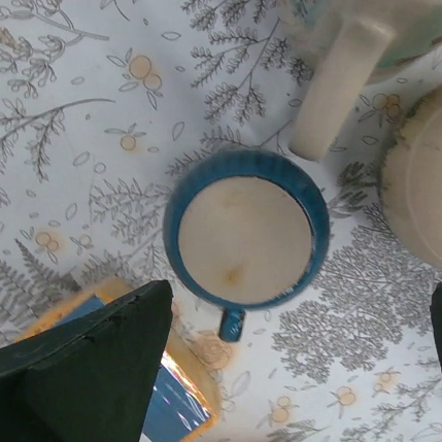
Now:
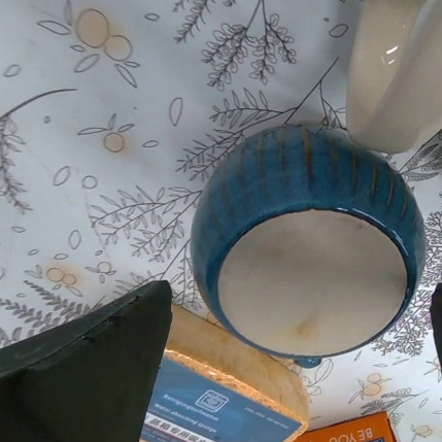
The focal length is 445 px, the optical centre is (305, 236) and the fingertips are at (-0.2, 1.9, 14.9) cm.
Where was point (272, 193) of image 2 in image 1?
[232, 166]
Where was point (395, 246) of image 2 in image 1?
[305, 218]
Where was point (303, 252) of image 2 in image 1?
[244, 209]
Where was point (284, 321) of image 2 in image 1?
[220, 266]
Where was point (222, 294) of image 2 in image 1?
[181, 233]
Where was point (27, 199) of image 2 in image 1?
[48, 171]
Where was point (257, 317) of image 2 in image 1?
[201, 259]
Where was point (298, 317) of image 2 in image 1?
[230, 264]
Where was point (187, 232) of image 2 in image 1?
[159, 223]
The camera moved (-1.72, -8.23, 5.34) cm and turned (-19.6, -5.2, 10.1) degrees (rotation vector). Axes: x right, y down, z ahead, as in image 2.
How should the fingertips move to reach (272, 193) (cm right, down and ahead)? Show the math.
Match in image 1: (232, 166)
Lens distortion: small
Corrected for the turn = (232, 166) rotated by (19.6, 5.2, -10.1) degrees = (240, 10)
Parallax in y = 10 - 193 = -183 px
Pixels from centre = 10 - 236 = -226 px
Depth = (focal length × move down - pixels from centre × move ahead) / parallax = (445 × (-8.23) - (-226) × 5.34) / (-183) = (-3662.35 - (-1206.84)) / (-183) = -2455.51 / (-183) = 13.4 cm
Right of the camera = (x - centre x) × depth / focal length = (272 - 305) × 13.4 / 445 = -1.0 cm
Down from the camera = (y - centre y) × depth / focal length = (193 - 236) × 13.4 / 445 = -1.3 cm
Offset = (right, down, depth) - fingertips = (-1.0, -1.3, 13.4) - (-0.2, 1.9, 14.9) = (-0.8, -3.2, -1.5) cm
Between the fingers? no
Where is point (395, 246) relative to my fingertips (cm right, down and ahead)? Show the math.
Match in image 1: (305, 218)
Lens distortion: small
Corrected for the turn = (305, 218) rotated by (19.6, 5.2, -10.1) degrees = (330, 54)
Parallax in y = 54 - 246 = -192 px
Pixels from centre = 54 - 236 = -182 px
Depth = (focal length × move down - pixels from centre × move ahead) / parallax = (445 × (-8.23) - (-182) × 5.34) / (-192) = (-3662.35 - (-971.88)) / (-192) = -2690.47 / (-192) = 14.0 cm
Right of the camera = (x - centre x) × depth / focal length = (395 - 305) × 14.0 / 445 = 2.8 cm
Down from the camera = (y - centre y) × depth / focal length = (246 - 236) × 14.0 / 445 = 0.3 cm
Offset = (right, down, depth) - fingertips = (2.8, 0.3, 14.0) - (-0.2, 1.9, 14.9) = (3.0, -1.6, -0.9) cm
Between the fingers? maybe
